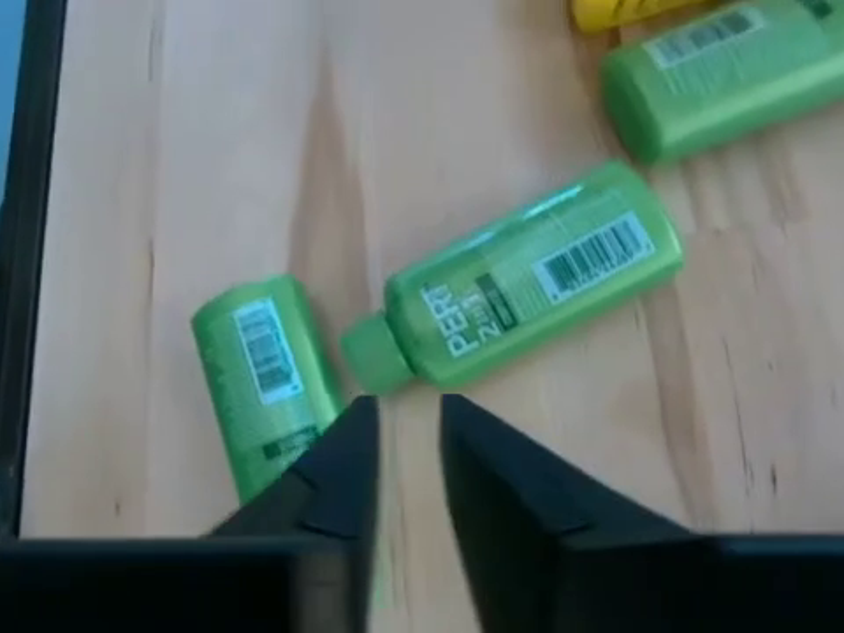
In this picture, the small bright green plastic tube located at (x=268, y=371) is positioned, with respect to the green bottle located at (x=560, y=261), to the left.
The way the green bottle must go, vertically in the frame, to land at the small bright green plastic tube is down.
